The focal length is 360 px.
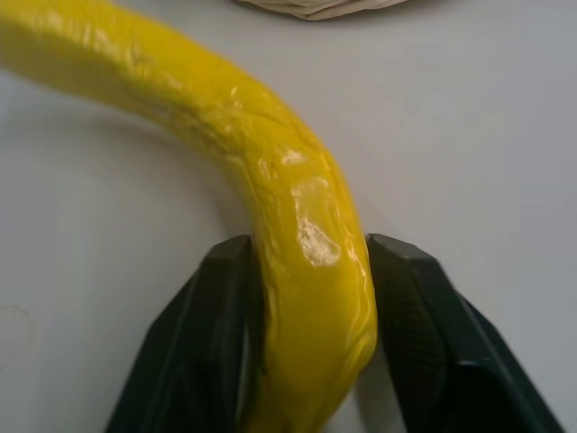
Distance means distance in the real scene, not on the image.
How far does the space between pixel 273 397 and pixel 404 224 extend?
0.210ft

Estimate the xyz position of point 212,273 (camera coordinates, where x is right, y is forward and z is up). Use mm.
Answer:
(-13, 67, -11)

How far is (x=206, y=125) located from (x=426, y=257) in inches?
2.15

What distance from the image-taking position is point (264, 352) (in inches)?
2.68

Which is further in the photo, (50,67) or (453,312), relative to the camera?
(50,67)

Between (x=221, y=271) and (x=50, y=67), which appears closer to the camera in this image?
(x=221, y=271)

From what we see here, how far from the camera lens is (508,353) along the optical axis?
0.197ft

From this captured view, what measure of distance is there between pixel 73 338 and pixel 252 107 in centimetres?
7.5

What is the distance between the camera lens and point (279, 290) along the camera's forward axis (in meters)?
0.07

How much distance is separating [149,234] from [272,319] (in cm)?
5.5

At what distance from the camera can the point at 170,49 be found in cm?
8.3

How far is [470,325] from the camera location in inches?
2.37

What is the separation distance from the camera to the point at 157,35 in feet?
0.28

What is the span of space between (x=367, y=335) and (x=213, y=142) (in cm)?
5.2

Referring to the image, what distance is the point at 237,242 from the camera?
8.1cm

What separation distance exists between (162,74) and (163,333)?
5.6 centimetres

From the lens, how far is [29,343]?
0.303ft

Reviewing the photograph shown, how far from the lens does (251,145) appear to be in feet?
0.25

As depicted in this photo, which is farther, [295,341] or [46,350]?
[46,350]

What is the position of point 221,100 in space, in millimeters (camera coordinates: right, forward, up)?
(-14, 78, 25)

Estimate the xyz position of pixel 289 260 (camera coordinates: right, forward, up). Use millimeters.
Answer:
(1, 69, -8)
